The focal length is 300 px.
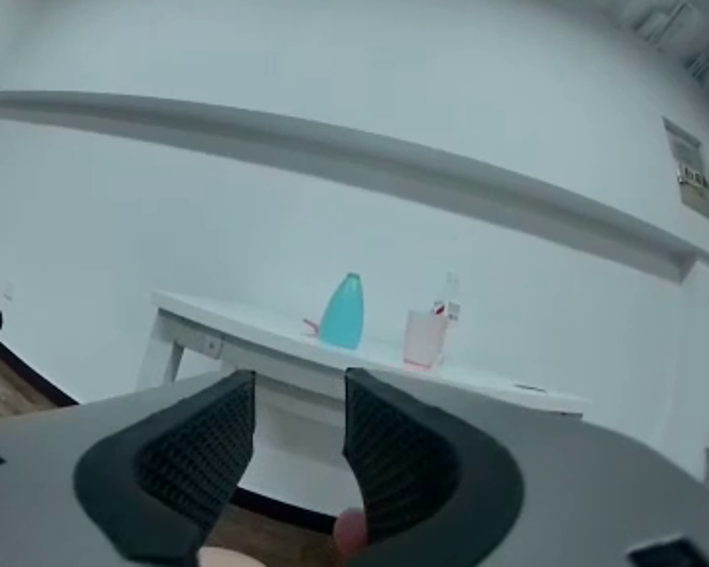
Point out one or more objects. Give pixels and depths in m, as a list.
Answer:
- table (230, 323): 0.452 m
- teal bottle (342, 311): 0.573 m

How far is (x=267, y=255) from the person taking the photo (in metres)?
1.126

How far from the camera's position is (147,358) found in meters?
0.448

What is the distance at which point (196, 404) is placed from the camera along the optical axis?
77 millimetres

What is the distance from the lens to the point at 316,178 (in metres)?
1.175

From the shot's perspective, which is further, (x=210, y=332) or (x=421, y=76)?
(x=421, y=76)

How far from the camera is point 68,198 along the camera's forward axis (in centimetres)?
106.2

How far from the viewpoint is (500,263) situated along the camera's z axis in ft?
3.924

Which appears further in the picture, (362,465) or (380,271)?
(380,271)

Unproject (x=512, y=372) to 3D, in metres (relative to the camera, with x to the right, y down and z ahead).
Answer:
(0.625, 0.362, 1.157)

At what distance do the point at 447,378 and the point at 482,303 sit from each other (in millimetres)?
765

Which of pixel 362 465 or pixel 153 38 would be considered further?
pixel 153 38

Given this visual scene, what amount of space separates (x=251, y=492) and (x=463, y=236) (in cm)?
130.0

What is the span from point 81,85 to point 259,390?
6.045 feet

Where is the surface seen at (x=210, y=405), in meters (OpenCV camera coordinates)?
(-0.040, 0.038, 0.080)

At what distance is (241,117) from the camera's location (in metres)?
1.077

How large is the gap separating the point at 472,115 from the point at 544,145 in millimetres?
339

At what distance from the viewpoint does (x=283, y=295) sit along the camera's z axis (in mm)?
1115
